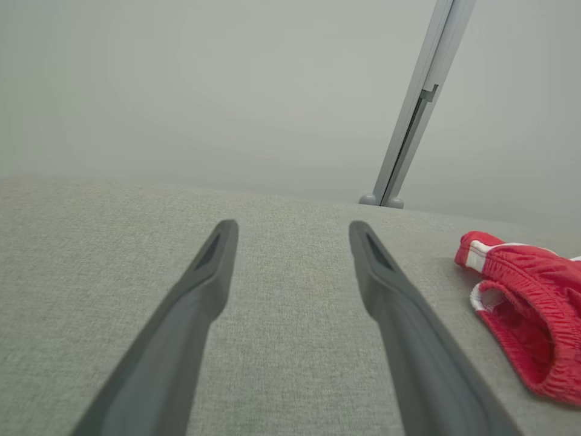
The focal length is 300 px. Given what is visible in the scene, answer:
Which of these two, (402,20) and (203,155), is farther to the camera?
(203,155)

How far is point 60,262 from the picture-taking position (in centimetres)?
23.3

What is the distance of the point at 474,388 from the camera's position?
2.10 inches

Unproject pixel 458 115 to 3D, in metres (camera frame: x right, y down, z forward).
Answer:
(0.356, -0.216, 0.598)

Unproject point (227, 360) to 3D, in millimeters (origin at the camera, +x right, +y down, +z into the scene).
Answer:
(-38, 87, 182)

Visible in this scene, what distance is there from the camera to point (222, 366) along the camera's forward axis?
0.586ft

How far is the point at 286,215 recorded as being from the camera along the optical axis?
1.116 ft

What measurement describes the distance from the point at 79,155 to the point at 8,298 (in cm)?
56.4

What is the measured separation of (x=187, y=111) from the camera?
59.9 cm

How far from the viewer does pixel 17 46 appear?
533mm

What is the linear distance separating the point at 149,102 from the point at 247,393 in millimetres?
595

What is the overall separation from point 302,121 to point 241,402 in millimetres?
540

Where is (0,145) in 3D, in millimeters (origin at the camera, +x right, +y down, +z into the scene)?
(-636, -159, 640)

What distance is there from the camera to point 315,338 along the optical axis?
20.1 cm

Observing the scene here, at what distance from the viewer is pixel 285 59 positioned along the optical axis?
544 mm

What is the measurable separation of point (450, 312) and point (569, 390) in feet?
0.275

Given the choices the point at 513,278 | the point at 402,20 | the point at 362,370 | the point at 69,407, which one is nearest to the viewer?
the point at 69,407

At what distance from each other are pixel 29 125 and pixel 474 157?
97.0cm

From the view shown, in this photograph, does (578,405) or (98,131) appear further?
(98,131)

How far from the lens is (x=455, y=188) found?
27.24 inches

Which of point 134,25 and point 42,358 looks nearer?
point 42,358

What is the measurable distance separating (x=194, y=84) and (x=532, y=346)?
62.4cm

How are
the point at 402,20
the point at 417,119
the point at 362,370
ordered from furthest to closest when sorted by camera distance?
the point at 417,119 → the point at 402,20 → the point at 362,370
